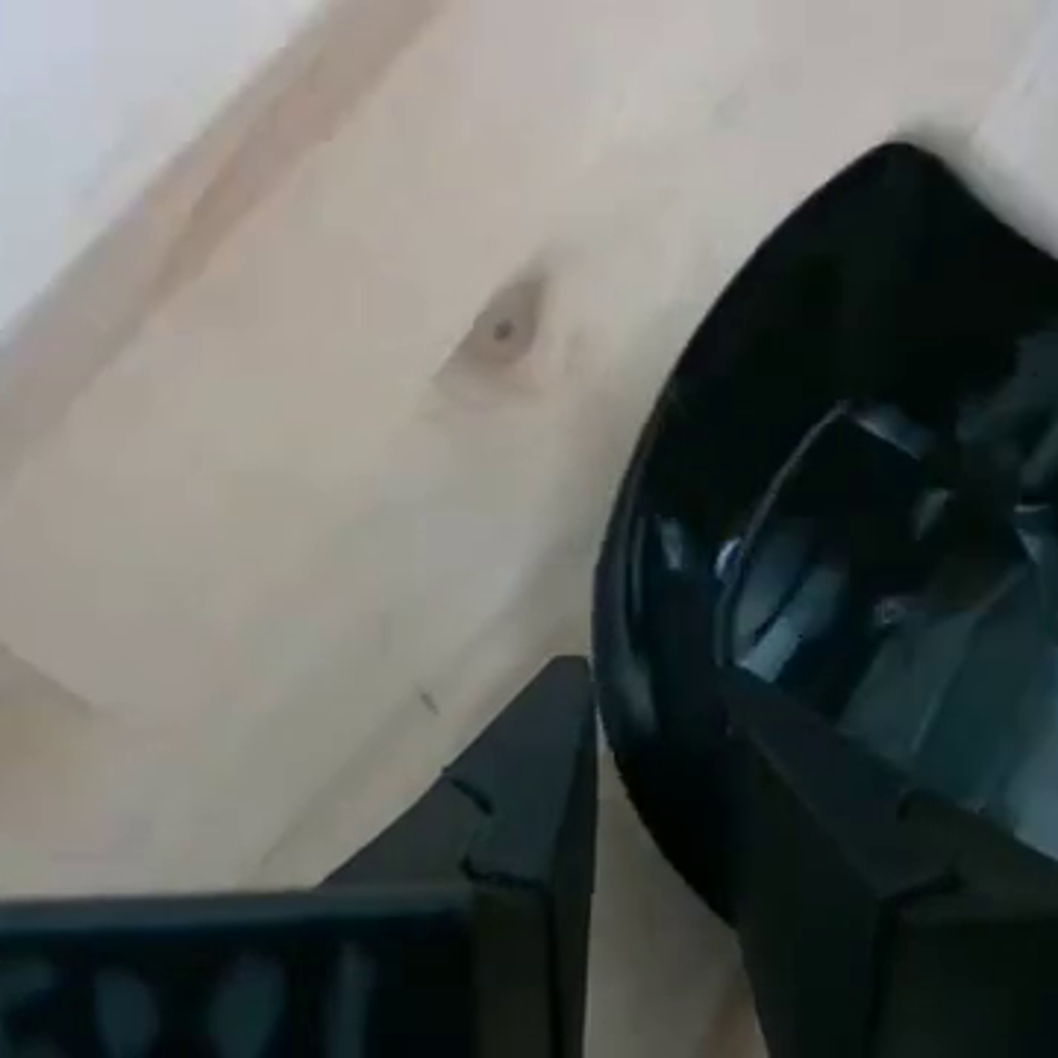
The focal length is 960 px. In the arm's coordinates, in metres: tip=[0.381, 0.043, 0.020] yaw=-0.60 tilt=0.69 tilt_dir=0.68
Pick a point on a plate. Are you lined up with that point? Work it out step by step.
Plate: at (965, 574)
Going straight down, the gripper lands at: (663, 703)
Gap right in the picture ≈ 0.037 m
Gap up in the picture ≈ 0.015 m
Picture right, in the arm's axes = (cos(yaw), sin(yaw)) = (cos(-0.60), sin(-0.60)) = (0.825, -0.565)
Picture up, in the arm's axes = (-sin(yaw), cos(yaw)) = (0.565, 0.825)
Move = gap right · picture right + gap up · picture up = 0.037 · (0.825, -0.565) + 0.015 · (0.565, 0.825) = (0.039, -0.009) m
New position = tip + move = (0.381, 0.043) + (0.039, -0.009) = (0.420, 0.034) m
Length of the move = √(0.039² + (-0.009)²) = 0.040 m
Lined up (within 0.02 m)? 0.040 ≥ 0.02, so no
